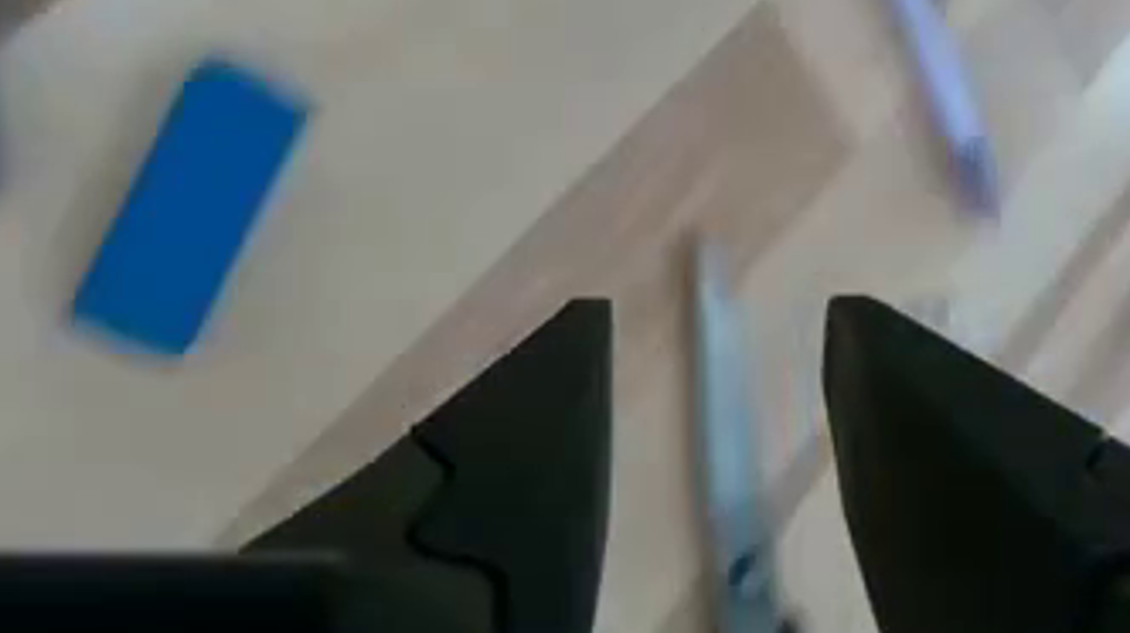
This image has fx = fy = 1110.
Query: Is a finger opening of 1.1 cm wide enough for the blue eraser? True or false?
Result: false
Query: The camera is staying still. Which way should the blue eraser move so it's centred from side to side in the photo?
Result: right
